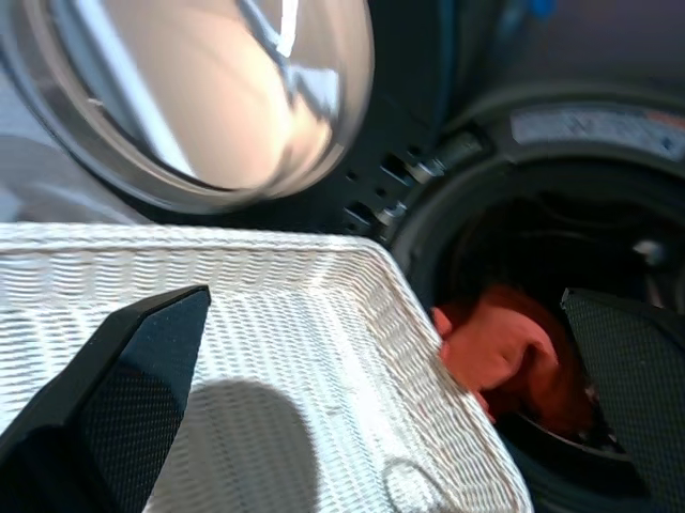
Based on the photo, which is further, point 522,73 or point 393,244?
point 393,244

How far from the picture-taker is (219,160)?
1.193 feet

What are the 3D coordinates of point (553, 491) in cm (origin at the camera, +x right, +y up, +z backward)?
(20.7, -22.5, -40.1)

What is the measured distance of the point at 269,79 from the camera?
323 mm

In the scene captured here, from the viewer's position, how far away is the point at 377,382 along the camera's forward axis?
431mm

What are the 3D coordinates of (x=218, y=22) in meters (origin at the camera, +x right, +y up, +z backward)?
(-0.090, 0.175, -0.303)

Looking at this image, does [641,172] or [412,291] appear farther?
[412,291]

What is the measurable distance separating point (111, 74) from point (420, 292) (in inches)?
13.94

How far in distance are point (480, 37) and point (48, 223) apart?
1.113 feet

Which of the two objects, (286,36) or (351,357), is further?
(351,357)

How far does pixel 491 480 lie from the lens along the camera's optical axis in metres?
0.397

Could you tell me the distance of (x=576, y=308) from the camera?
0.328 ft

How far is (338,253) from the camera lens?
0.431m

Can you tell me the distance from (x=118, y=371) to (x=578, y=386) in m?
0.455

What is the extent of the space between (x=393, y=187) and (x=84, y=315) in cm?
27.1

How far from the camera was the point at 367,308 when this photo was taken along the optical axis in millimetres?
472

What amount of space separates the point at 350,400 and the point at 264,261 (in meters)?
0.154

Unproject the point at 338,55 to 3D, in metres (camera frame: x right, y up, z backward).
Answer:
(-0.002, 0.154, -0.311)

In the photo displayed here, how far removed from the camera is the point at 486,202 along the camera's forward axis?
0.382 metres

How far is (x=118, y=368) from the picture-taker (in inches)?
2.72

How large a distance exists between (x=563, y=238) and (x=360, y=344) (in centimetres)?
22.3
